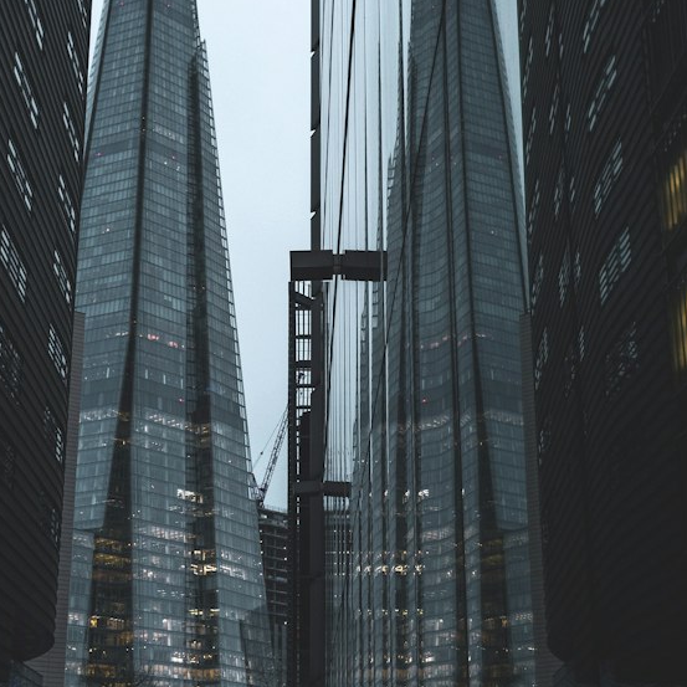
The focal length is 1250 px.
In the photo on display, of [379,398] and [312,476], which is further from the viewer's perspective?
[312,476]

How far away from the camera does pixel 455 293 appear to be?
17.0 feet

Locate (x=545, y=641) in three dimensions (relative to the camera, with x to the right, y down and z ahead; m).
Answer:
(0.56, 0.82, 3.46)

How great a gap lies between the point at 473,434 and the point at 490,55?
1387 mm

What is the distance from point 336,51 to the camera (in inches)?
849

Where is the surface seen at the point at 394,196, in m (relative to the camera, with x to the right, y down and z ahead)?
(0.37, -1.06, 9.13)

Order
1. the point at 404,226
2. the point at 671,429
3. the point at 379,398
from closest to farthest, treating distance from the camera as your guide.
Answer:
the point at 671,429 < the point at 404,226 < the point at 379,398

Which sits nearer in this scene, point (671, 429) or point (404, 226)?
point (671, 429)

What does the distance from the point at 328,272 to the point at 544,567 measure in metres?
18.6

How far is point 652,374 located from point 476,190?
2467 millimetres

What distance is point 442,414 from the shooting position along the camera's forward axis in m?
5.64

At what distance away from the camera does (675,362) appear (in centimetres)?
204

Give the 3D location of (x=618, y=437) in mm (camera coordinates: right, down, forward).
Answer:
(541, 186, 2480)

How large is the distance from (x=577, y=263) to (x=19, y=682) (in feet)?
175

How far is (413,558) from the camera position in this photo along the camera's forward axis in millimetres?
7204

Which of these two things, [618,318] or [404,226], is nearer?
[618,318]

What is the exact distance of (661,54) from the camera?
207 centimetres

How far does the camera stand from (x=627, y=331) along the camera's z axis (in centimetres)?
238

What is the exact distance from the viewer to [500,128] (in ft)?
13.6

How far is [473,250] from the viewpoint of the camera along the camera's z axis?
469 centimetres

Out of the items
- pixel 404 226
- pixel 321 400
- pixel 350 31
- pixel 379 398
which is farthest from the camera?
pixel 321 400

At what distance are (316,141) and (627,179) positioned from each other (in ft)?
109

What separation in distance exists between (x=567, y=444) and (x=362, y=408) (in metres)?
10.3
